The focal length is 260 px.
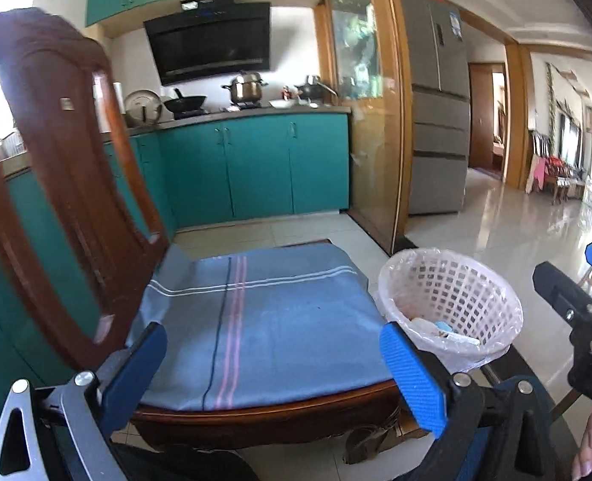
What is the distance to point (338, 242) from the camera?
157.1 centimetres

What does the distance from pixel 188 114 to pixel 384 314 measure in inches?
69.58

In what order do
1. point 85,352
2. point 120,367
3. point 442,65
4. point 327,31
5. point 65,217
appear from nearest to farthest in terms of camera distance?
point 120,367 → point 85,352 → point 65,217 → point 442,65 → point 327,31

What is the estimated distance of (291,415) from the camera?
26.5 centimetres

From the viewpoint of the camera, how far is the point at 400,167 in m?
1.193

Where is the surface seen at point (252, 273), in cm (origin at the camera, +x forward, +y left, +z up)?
(52.7, 8.9, -6.7)

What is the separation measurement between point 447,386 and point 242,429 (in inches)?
12.05

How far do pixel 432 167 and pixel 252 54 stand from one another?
63.59 inches

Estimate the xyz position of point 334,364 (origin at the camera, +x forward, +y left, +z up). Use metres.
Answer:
(0.319, -0.054, -0.164)

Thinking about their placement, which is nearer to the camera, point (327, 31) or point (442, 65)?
point (442, 65)

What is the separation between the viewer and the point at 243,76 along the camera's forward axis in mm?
1571

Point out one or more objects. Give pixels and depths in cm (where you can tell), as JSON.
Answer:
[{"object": "glossy tiled floor", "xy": [518, 233]}, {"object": "grey fridge", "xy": [439, 147], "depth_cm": 167.8}, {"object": "blue cloth", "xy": [266, 318], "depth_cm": 41.0}, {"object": "chair", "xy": [48, 190]}, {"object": "white lattice waste basket", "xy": [454, 292], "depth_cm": 49.4}]

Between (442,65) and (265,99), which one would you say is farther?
(265,99)

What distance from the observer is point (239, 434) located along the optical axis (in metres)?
0.272

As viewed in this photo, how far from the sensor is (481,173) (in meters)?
3.531

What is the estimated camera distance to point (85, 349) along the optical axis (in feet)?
0.676

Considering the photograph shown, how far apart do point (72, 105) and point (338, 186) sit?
68.08 inches

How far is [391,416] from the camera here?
318 mm
